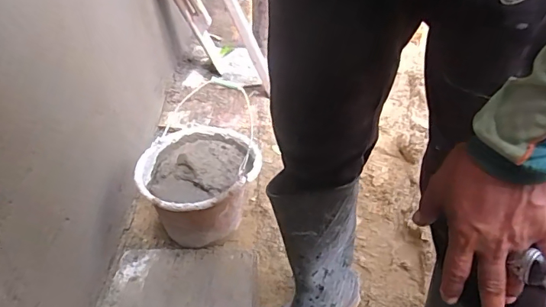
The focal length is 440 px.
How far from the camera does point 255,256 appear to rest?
1085 mm

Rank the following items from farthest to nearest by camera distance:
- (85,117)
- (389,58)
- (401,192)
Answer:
(401,192) → (85,117) → (389,58)

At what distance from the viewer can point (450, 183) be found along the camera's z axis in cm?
41.0

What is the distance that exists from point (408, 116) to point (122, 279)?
2.849 ft

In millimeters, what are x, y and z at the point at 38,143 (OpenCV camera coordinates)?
(-406, -18, 776)

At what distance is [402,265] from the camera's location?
0.95 meters

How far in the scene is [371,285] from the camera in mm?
956

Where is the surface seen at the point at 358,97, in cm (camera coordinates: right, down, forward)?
(11.7, -7.7, 60.4)

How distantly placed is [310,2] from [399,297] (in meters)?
0.62

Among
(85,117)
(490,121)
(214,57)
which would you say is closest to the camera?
(490,121)

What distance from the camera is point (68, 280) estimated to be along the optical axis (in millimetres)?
858

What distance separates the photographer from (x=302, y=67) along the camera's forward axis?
615mm

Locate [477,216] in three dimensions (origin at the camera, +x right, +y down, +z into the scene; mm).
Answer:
(180, 55, 385)

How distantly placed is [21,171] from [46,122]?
132 mm

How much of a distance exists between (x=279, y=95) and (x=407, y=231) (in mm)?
530

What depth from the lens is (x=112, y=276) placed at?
1.02m

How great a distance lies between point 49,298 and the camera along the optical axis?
786 millimetres

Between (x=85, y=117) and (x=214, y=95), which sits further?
(x=214, y=95)

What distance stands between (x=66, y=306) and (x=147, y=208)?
1.307 feet

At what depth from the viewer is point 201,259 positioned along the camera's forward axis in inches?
42.39

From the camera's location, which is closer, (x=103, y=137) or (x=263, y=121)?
(x=103, y=137)

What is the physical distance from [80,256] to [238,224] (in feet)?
1.28

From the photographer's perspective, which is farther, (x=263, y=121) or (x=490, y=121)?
(x=263, y=121)
